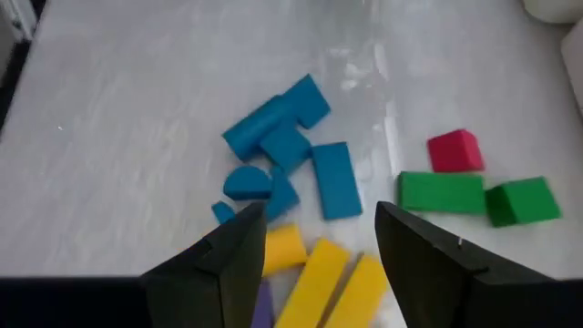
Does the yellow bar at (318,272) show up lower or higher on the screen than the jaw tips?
lower
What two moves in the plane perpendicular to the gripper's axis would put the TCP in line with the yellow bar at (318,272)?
0.4 in right, 3.6 in down
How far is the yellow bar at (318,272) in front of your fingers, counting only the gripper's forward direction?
~3.0 in
